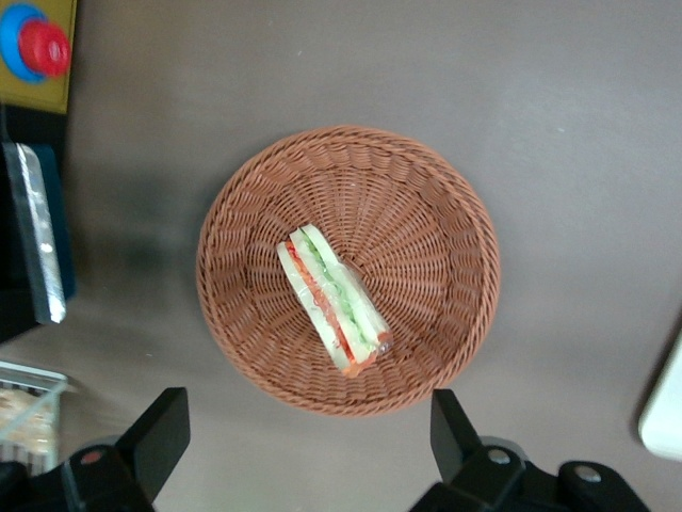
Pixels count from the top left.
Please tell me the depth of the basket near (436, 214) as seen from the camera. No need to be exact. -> 42 cm.
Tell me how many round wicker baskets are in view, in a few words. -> One round basket
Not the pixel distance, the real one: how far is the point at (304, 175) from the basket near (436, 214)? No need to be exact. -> 14 cm.
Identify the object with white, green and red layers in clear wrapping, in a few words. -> A wrapped sandwich
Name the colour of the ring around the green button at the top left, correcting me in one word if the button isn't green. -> Red
